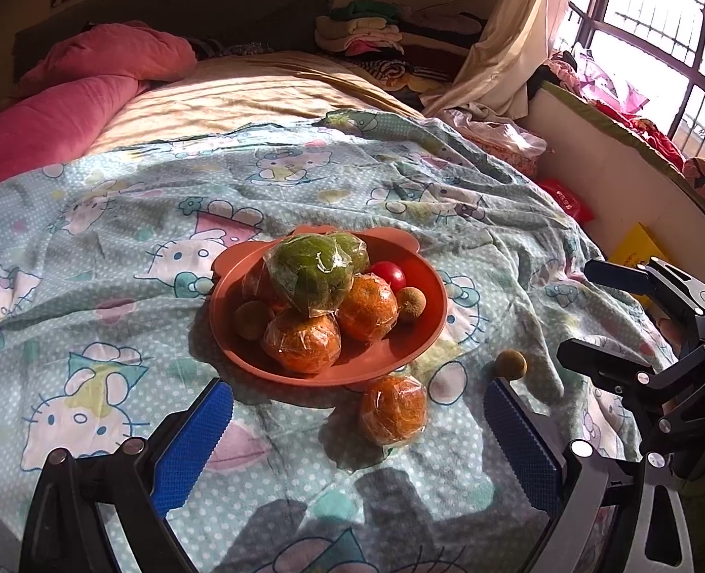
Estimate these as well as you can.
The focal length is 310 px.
From where this photo was taken, how far away is point (x=333, y=542) in millimeters? Just the number. 115
point (x=240, y=111) vs point (x=333, y=338), which is further away point (x=240, y=111)
Find the distance between point (x=297, y=211) and the camera. Use millimeters. Just the number. 258
Report the depth value at point (x=281, y=56). Use millimeters. Just the number. 1149
What distance separates point (x=190, y=413) from the camera in millimeters? Just the number. 81
how far away is point (x=304, y=481) from the camera in this shot
Use millimeters. Just the number. 135
